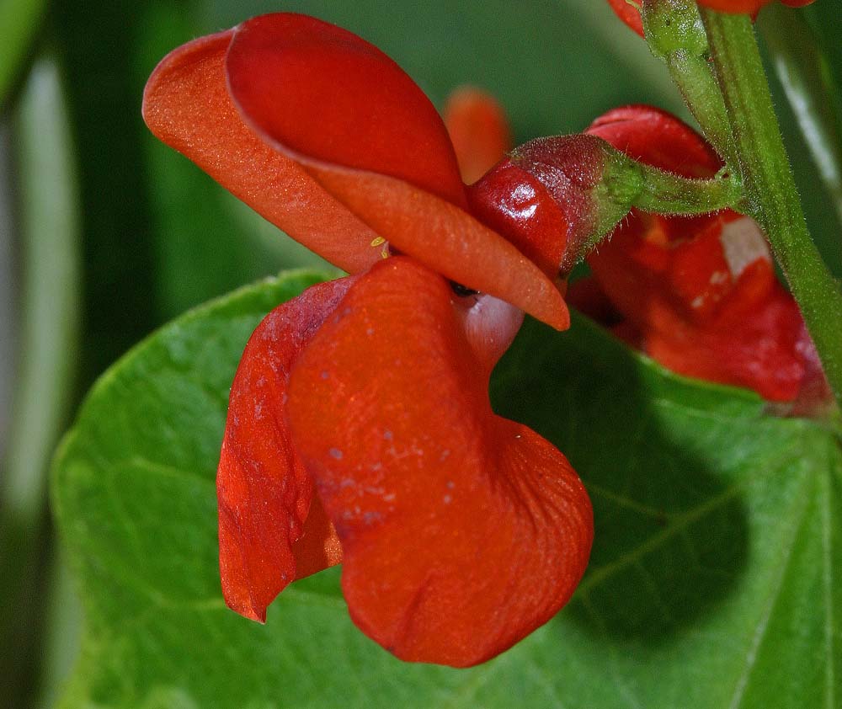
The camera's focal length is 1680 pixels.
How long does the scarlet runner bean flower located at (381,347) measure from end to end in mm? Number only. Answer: 25
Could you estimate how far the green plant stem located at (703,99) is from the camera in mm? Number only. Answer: 70
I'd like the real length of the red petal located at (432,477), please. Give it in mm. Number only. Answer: 14
